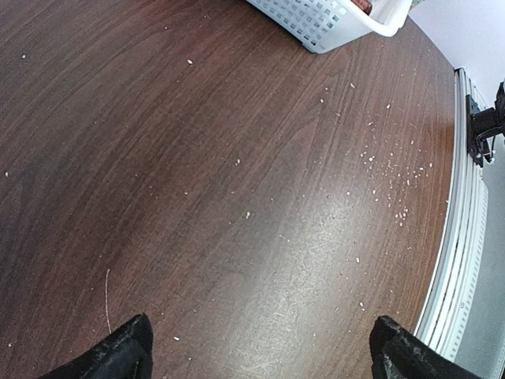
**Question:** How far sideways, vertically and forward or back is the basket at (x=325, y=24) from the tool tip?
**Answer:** right: 6.7 centimetres, then up: 15.7 centimetres, then forward: 22.5 centimetres

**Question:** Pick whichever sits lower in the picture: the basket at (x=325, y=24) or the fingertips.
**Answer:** the fingertips

